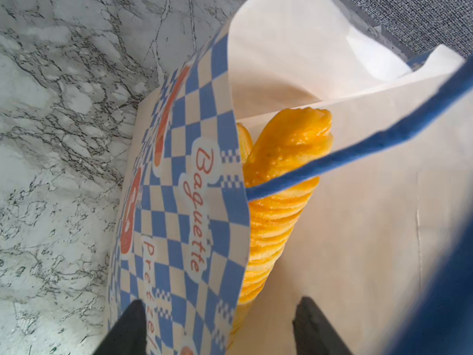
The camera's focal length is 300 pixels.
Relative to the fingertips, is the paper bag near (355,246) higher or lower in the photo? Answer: Higher.
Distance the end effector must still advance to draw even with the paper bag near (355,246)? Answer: 112 millimeters.
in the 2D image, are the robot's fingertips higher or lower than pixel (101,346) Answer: Higher.
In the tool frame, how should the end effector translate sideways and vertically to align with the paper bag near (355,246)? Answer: Right 109 millimeters / down 84 millimeters.
